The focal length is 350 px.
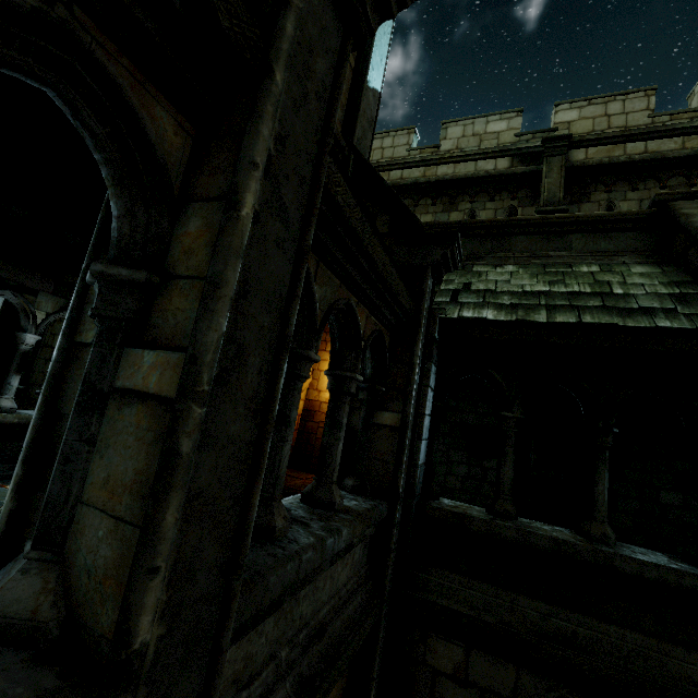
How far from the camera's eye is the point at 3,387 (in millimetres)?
5414

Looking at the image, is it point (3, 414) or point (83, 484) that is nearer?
point (83, 484)

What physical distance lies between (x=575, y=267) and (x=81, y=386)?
594 centimetres

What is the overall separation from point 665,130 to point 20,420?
46.8 feet

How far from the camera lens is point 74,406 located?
1.28 metres

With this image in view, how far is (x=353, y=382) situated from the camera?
3.40 meters

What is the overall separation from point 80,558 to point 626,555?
453 cm

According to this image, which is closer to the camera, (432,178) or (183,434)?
(183,434)

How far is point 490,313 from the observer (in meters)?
4.54

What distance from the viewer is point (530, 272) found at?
5254 mm

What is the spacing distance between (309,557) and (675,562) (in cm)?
391

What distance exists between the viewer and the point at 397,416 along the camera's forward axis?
13.4ft

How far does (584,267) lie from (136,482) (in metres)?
5.94

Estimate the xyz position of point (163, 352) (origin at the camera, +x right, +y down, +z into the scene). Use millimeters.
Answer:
(-664, 14, 1247)

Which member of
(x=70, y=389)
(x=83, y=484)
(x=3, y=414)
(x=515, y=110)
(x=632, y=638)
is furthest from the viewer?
(x=515, y=110)

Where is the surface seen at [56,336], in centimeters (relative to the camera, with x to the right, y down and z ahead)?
(-650, -28, 775)

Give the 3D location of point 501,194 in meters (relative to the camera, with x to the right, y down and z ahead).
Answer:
(4.20, -4.26, 9.64)

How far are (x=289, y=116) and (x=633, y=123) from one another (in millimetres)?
11133

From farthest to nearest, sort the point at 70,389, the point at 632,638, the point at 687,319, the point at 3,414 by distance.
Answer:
the point at 3,414, the point at 687,319, the point at 632,638, the point at 70,389

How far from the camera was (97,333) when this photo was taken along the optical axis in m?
1.32

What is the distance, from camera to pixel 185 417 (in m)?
1.09

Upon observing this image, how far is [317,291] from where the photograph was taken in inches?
102

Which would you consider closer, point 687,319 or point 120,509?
point 120,509
